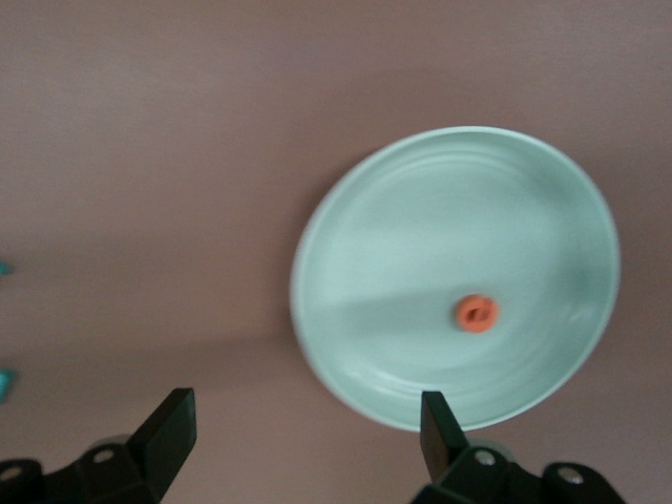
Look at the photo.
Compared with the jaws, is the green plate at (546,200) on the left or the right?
right

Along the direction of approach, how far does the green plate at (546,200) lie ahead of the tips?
~0.095 meters

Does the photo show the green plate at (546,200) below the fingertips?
no

